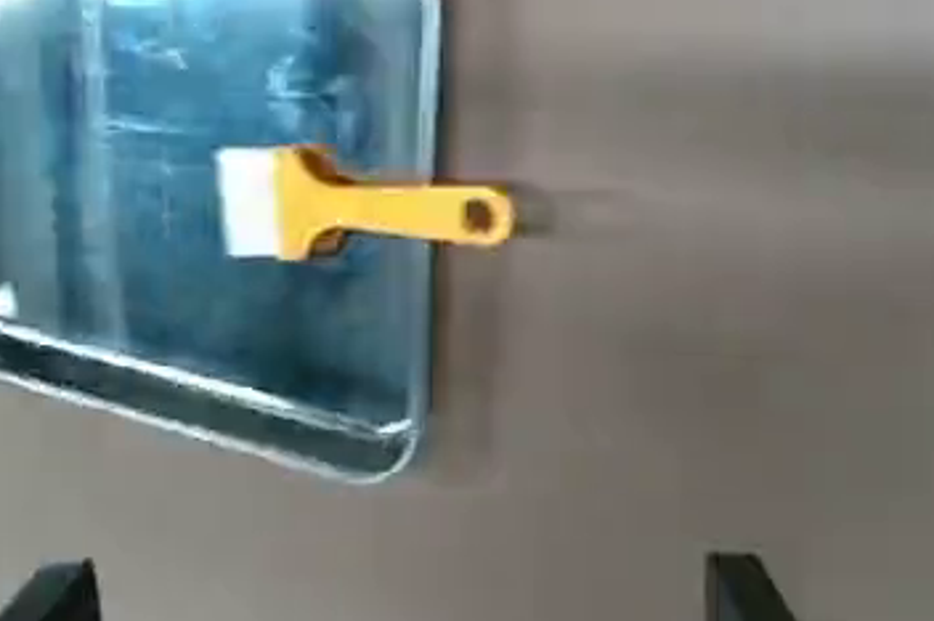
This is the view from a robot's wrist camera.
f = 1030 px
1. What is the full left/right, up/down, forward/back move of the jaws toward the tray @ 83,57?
15.7 centimeters left, 8.3 centimeters up, 29.3 centimeters forward
